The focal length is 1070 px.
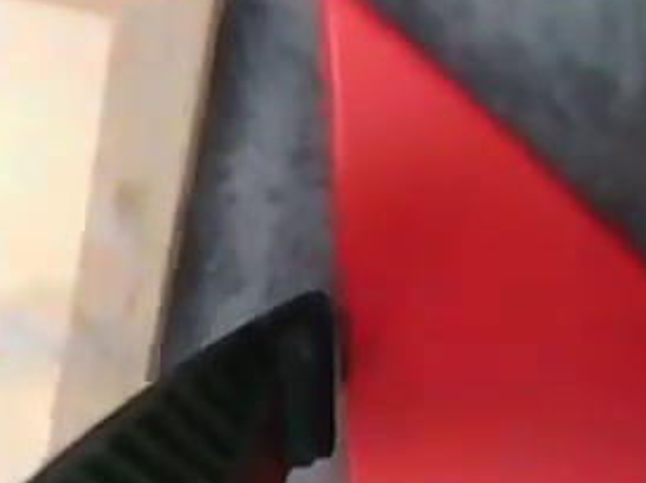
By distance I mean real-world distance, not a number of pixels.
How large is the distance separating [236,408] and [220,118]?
34mm

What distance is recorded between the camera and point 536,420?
0.393 feet

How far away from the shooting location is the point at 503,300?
4.53 inches

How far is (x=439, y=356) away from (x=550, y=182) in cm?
2.3

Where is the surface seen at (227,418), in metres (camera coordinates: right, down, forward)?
(-0.009, 0.017, 0.104)

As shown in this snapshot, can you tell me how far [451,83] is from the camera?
0.355 ft

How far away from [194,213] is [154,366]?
18 millimetres

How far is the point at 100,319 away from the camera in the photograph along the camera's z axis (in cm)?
12.2

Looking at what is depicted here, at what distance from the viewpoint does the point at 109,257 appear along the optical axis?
0.393 feet

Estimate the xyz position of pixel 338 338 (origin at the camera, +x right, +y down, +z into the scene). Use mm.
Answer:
(2, 11, 120)

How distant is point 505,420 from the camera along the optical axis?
12.0cm

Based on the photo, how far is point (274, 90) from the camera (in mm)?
119

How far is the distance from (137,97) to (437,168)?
32 millimetres

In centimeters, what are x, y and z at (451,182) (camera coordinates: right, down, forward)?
(1.3, -0.6, 11.1)

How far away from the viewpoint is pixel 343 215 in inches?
4.42

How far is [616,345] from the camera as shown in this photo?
117 mm

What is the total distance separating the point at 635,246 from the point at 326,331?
0.125 ft

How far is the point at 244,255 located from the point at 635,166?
0.153 ft
